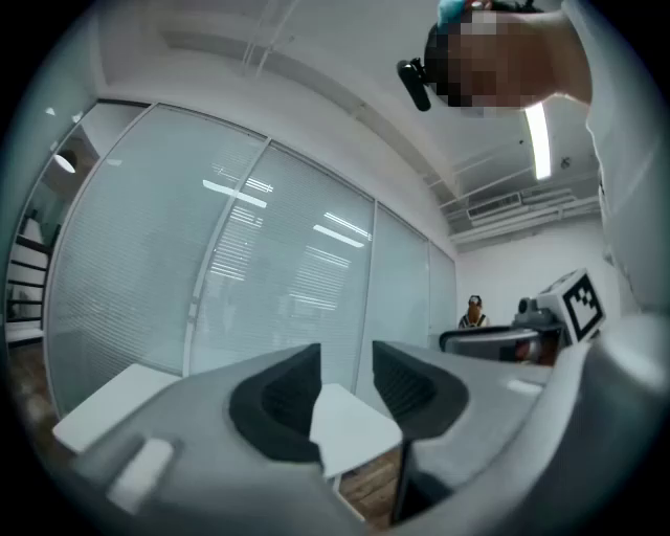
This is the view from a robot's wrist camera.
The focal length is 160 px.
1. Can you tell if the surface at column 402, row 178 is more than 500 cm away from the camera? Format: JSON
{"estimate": false}
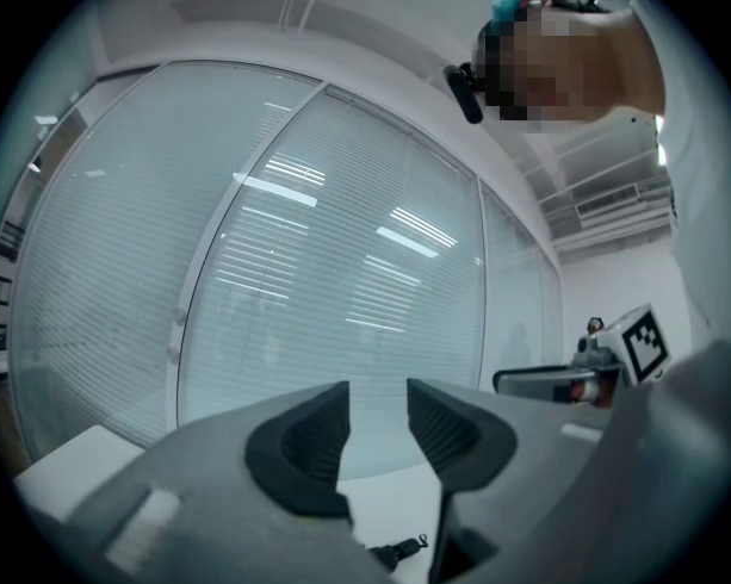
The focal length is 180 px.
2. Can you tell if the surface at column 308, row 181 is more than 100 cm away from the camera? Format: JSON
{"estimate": false}
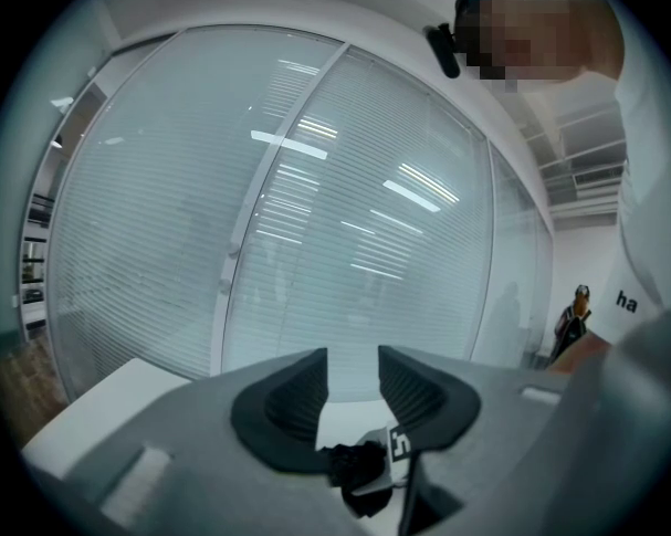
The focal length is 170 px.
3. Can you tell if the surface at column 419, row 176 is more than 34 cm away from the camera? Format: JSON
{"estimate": true}
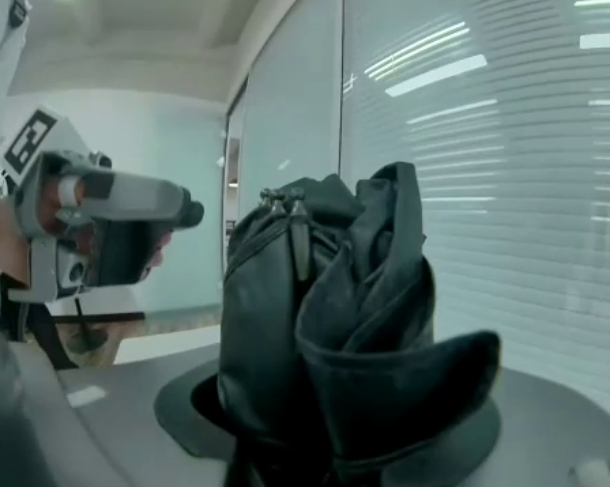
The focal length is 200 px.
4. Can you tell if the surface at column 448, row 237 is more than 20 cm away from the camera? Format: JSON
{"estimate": true}
